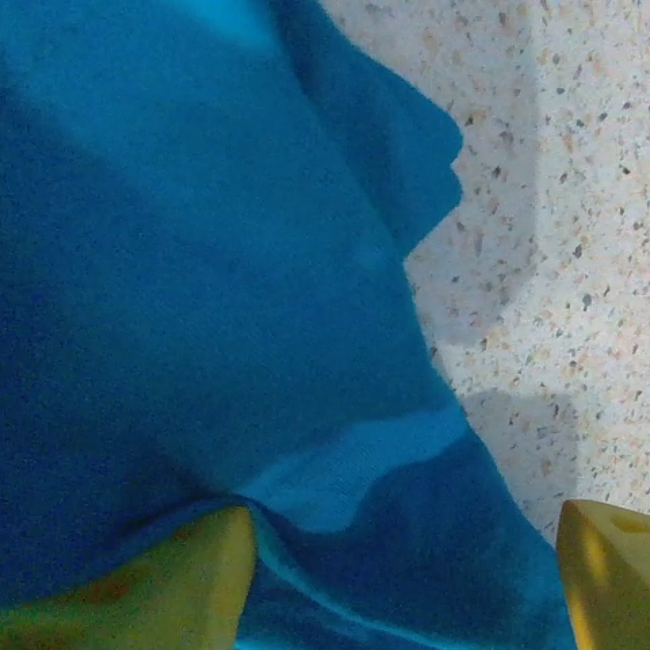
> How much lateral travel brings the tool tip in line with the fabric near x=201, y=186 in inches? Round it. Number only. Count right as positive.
-1
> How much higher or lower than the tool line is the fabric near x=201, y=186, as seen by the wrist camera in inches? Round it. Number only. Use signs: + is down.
-2
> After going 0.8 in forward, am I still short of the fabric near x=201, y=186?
no
